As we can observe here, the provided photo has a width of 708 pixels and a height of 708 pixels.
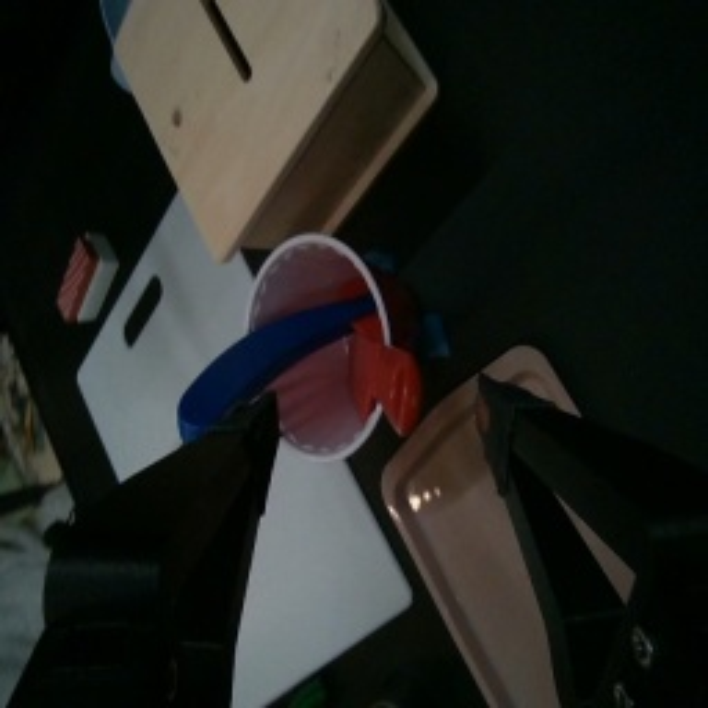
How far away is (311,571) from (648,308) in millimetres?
306

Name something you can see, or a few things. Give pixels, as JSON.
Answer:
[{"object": "cup", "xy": [330, 347]}, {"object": "red handle", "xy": [391, 380]}, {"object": "blue handle", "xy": [255, 369]}]

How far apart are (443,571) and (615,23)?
306 mm

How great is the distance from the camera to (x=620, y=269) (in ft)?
0.90

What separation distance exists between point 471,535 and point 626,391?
0.13m

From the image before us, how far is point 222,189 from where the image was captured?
26.7 centimetres

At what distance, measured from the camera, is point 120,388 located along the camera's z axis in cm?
48.9

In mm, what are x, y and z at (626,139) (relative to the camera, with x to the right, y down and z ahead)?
(169, -99, 269)

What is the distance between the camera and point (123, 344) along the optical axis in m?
0.48

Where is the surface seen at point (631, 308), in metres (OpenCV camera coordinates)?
(0.175, -0.021, 0.274)

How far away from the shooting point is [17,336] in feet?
1.89

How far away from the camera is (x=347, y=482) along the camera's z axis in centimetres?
37.2

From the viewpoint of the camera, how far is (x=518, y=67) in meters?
0.29

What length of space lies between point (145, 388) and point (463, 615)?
36.2 cm

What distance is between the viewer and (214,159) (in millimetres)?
269

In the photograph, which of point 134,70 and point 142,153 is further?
point 142,153

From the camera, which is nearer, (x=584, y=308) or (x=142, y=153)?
(x=584, y=308)
